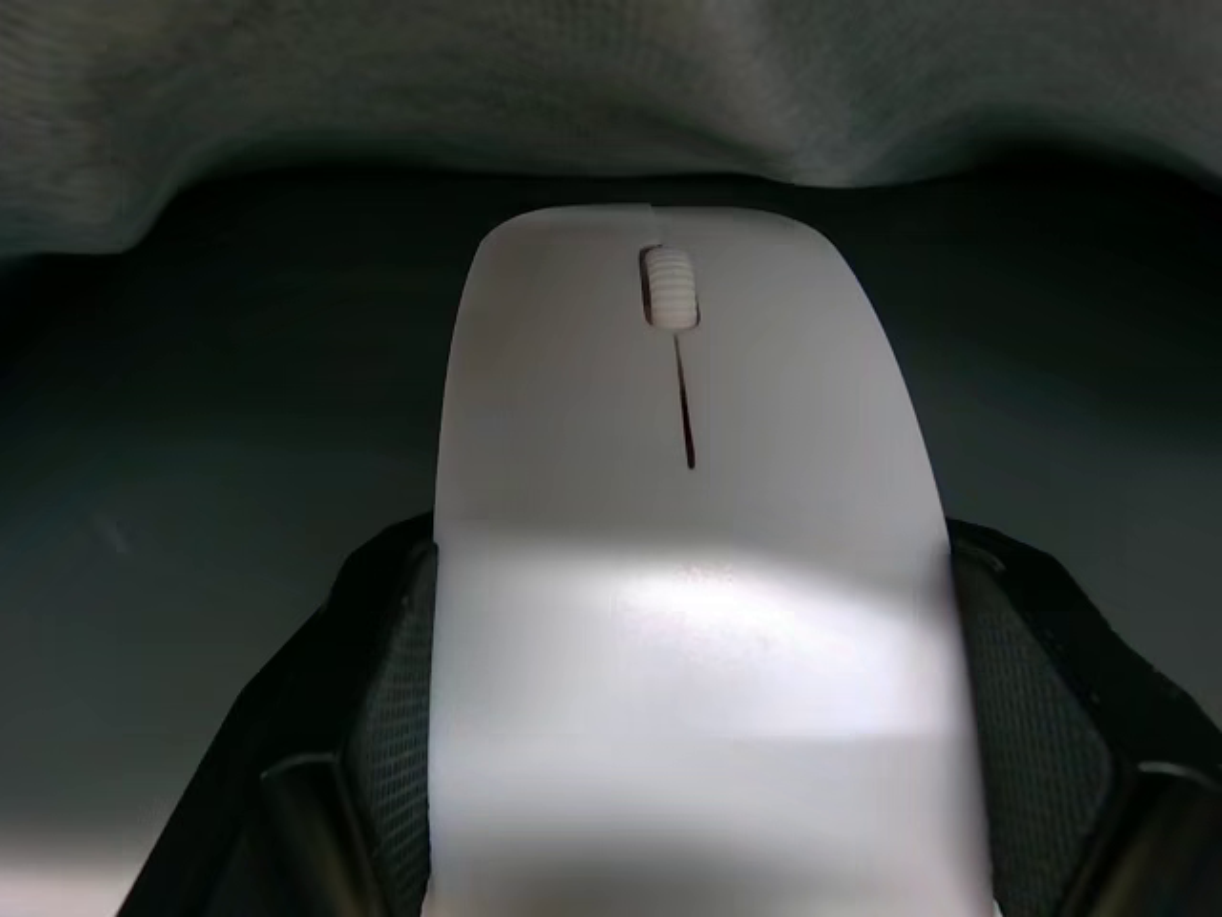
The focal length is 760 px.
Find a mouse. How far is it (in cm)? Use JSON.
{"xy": [701, 702], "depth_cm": 7.2}
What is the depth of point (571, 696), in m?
0.072
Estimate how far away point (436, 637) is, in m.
0.075
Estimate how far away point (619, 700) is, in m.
0.072
